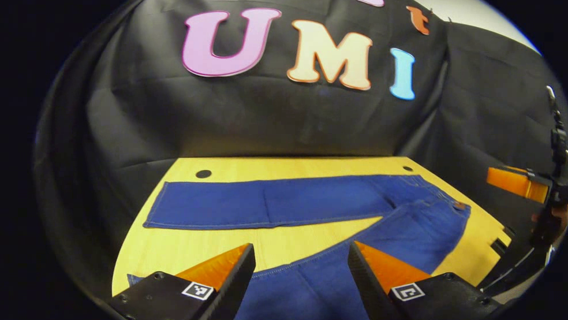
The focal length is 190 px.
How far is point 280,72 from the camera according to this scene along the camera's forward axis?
0.511 metres

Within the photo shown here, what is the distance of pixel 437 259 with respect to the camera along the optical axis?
222 millimetres

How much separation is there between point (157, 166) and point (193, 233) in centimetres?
42.9

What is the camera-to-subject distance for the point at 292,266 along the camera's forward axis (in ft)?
0.845

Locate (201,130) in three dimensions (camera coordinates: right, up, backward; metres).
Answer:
(-0.282, 0.116, -0.576)

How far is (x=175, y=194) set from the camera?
407 millimetres

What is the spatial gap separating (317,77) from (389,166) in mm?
485

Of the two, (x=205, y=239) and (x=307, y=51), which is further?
(x=307, y=51)

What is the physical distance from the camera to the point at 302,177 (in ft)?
1.763

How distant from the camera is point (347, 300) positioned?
0.602ft

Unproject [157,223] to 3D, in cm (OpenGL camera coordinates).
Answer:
(-28.1, -14.7, -31.0)

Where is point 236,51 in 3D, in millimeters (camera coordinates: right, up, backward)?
(-152, 368, -453)

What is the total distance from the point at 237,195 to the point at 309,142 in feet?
1.142

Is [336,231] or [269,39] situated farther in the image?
[269,39]

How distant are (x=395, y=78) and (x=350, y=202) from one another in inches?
22.86

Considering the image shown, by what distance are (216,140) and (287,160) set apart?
0.859 feet

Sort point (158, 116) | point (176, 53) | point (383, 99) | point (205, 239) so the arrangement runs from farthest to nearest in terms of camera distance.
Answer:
1. point (383, 99)
2. point (158, 116)
3. point (176, 53)
4. point (205, 239)

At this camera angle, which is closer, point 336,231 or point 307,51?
point 336,231

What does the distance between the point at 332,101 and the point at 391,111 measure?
270 millimetres

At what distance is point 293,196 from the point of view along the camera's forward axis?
44.9 centimetres

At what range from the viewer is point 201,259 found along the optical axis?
25.7 cm

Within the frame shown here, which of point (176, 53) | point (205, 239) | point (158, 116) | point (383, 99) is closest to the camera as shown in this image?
point (205, 239)

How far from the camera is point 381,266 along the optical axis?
87 millimetres
